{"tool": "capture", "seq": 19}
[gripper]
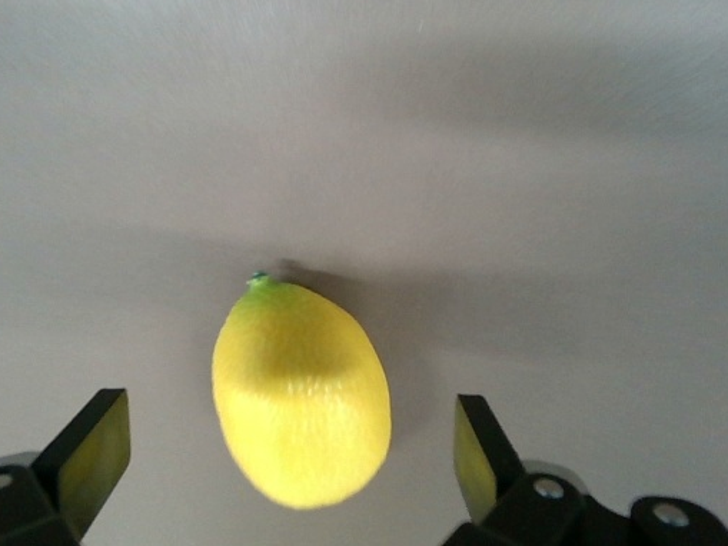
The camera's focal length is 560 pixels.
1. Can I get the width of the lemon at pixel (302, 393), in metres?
~0.060m
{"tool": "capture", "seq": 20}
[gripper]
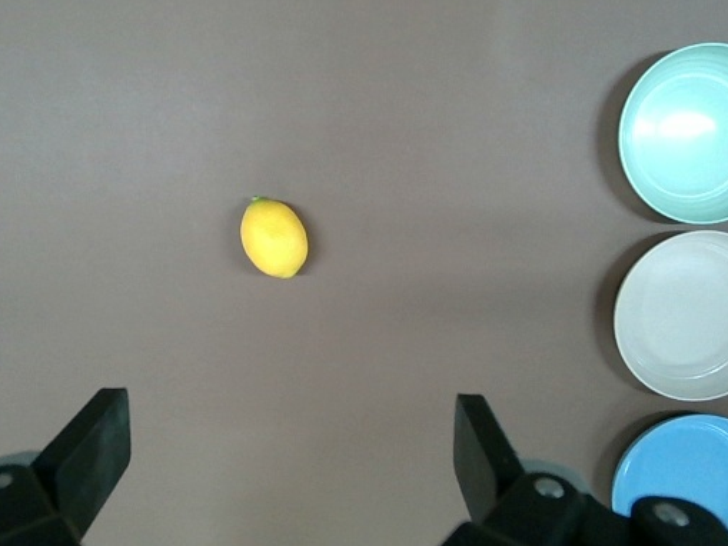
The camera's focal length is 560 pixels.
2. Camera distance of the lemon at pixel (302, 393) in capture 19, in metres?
~0.177m
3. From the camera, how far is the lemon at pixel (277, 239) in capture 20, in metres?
~0.578m
